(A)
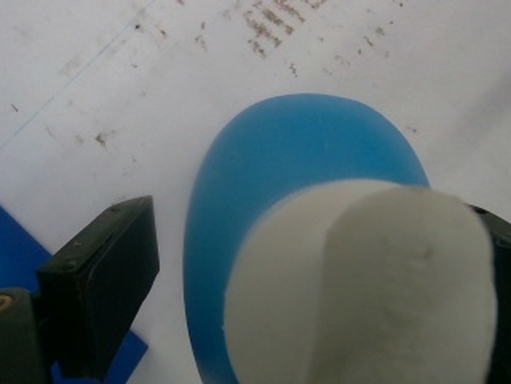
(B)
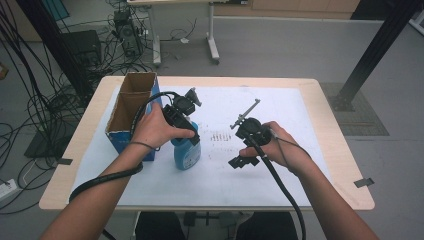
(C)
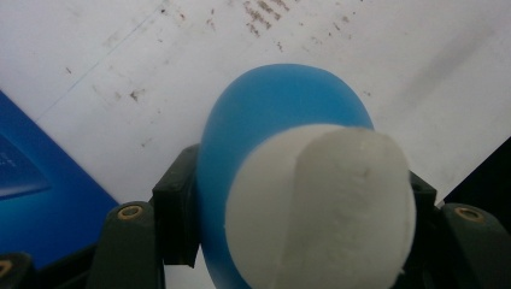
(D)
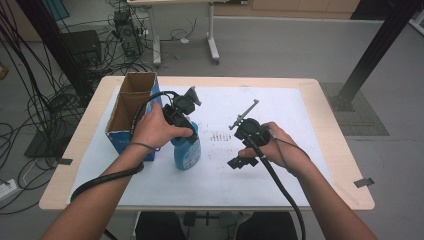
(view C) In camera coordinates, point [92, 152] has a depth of 22.3 centimetres.
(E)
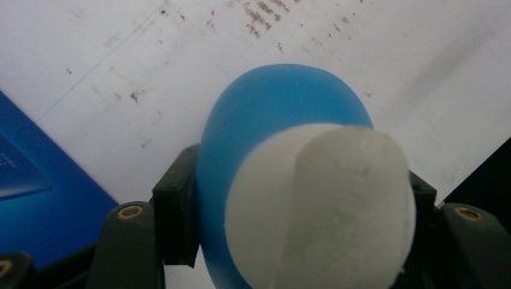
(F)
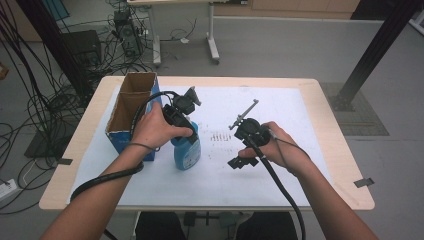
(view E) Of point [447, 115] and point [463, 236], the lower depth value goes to point [463, 236].
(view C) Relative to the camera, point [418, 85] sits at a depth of 23.3 centimetres.
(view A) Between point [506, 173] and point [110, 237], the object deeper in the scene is point [506, 173].
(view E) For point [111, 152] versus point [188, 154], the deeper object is point [111, 152].
